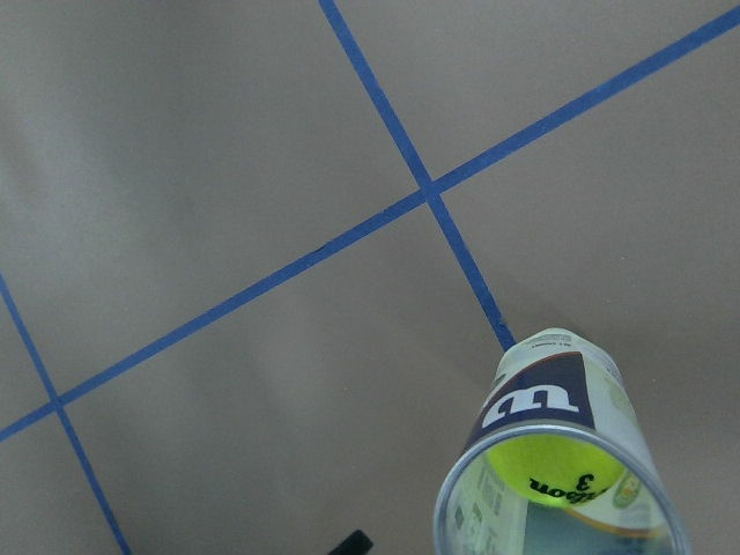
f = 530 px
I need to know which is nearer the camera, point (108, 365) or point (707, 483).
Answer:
point (707, 483)
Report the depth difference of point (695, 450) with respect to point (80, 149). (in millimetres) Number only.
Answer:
-122
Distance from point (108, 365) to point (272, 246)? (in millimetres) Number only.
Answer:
200
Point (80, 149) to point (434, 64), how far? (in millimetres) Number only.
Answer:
314
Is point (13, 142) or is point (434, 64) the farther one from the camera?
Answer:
point (13, 142)
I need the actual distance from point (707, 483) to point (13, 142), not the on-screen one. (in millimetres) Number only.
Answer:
618
